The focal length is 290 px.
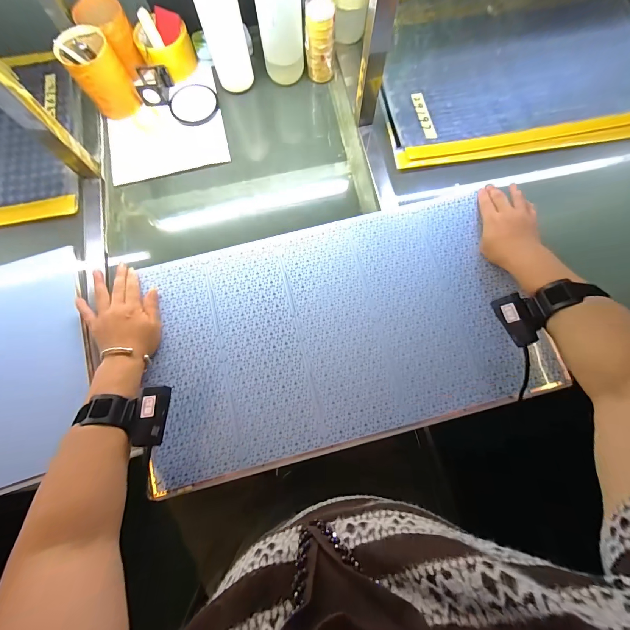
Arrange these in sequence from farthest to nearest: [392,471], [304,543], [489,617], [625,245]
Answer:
[625,245], [392,471], [304,543], [489,617]

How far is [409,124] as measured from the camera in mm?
536

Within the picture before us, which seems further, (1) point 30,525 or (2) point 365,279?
(2) point 365,279

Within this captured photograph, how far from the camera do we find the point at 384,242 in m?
0.484

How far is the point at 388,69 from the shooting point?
22.22 inches

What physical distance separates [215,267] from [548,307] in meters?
0.470

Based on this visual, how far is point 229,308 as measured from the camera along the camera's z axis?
0.461 meters

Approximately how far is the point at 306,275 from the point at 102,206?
38.0cm

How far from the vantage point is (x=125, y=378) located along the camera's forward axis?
1.266 ft

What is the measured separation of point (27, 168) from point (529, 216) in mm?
849

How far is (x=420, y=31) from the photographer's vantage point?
59.2 cm

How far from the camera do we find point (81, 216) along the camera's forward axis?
1.645 feet

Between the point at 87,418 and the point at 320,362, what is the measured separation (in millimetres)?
295

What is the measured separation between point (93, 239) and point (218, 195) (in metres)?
0.222

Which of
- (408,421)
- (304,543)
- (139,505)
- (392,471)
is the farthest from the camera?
(392,471)

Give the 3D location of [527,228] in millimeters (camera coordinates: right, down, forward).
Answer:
(305, -125, 415)

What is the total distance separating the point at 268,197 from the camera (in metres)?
0.516

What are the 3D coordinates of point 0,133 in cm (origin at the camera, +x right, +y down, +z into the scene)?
(-57.2, -33.1, 52.7)

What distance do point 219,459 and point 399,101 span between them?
0.695m

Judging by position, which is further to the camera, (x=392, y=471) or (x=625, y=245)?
(x=625, y=245)

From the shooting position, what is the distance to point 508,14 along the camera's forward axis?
601 millimetres

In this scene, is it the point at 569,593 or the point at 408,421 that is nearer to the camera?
the point at 569,593

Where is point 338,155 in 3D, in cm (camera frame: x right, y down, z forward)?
(4.3, -29.4, 53.2)
